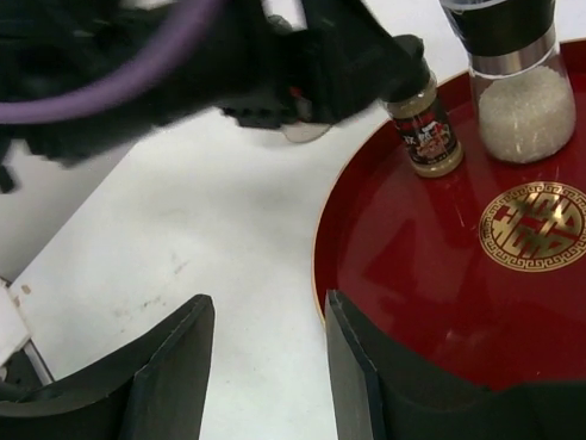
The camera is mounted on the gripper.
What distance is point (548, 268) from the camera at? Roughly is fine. approximately 284 millimetres
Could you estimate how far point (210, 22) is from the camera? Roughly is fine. approximately 222 millimetres
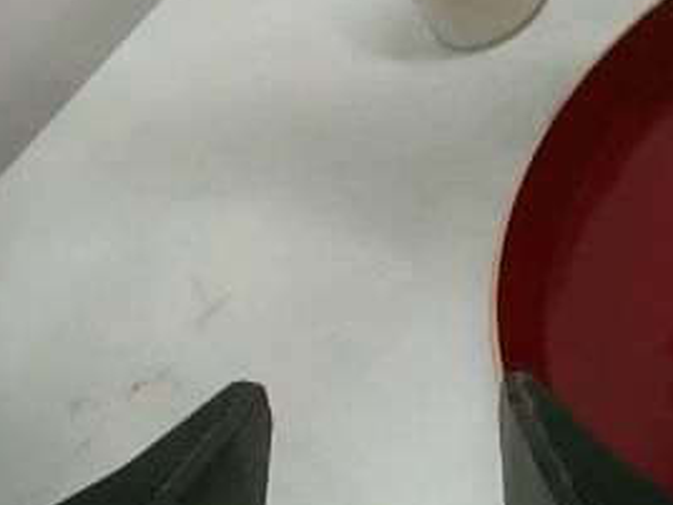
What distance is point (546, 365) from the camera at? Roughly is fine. approximately 341 millimetres
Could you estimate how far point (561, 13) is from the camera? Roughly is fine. approximately 457 millimetres
